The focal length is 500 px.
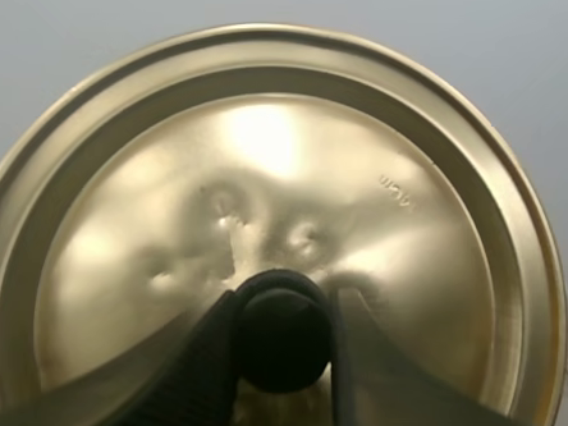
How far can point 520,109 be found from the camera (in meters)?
0.408

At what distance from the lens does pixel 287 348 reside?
0.389ft

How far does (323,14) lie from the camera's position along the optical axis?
1.285 ft

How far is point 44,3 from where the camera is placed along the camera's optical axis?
385mm

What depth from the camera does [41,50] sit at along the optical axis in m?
0.389

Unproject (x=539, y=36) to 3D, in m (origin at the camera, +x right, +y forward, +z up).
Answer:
(0.219, 0.399, 0.152)

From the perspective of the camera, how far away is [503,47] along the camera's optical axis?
398 millimetres

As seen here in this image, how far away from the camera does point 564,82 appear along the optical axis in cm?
40.7

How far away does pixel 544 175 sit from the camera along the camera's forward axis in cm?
42.2

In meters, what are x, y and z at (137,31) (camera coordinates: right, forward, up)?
(-0.113, 0.391, 0.141)
